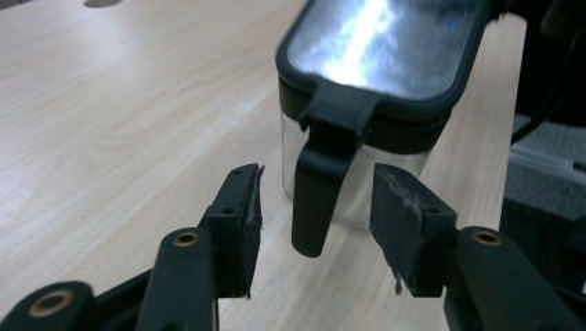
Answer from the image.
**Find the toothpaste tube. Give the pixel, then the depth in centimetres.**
I can't answer that: there isn't a toothpaste tube in the photo.

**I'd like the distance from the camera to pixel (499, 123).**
24.4 centimetres.

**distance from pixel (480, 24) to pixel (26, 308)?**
15.4 centimetres.

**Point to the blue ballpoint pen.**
The camera can't see the blue ballpoint pen from here.

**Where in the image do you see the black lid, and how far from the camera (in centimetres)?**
(380, 42), 11.6 centimetres

